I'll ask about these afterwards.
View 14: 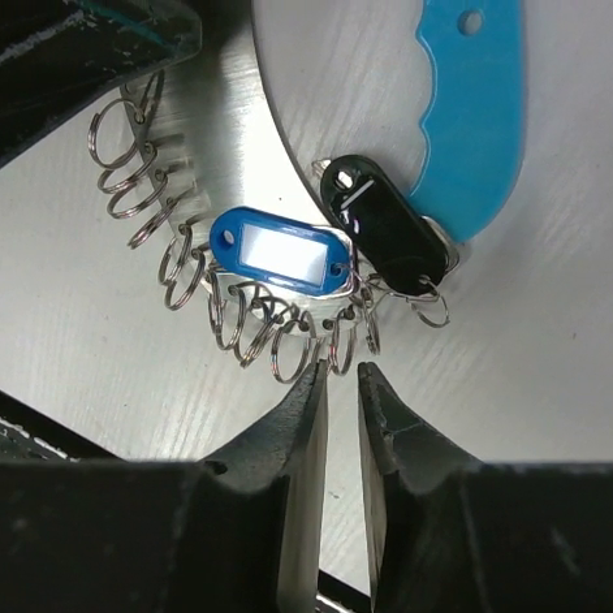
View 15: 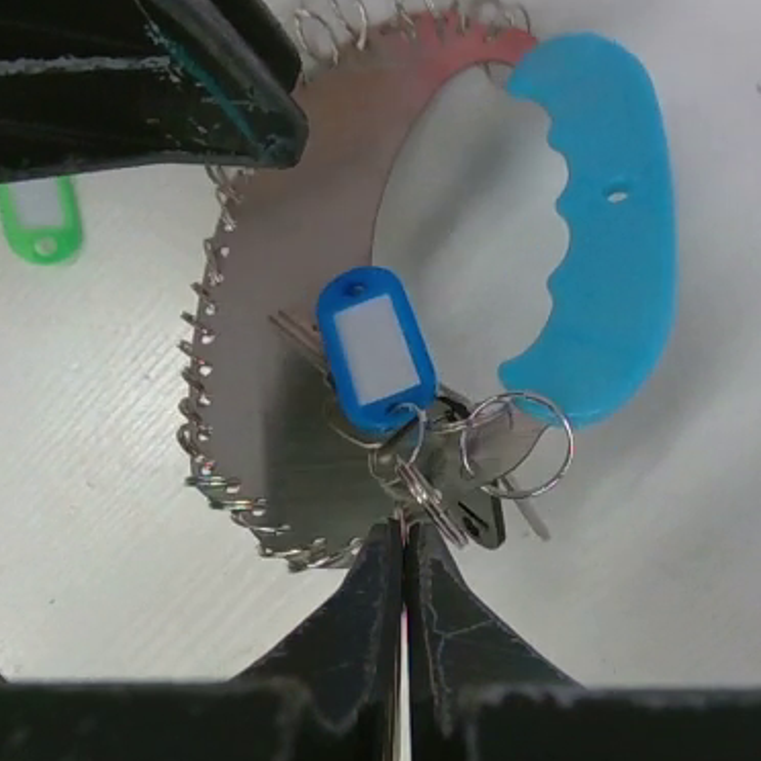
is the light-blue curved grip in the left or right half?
Right
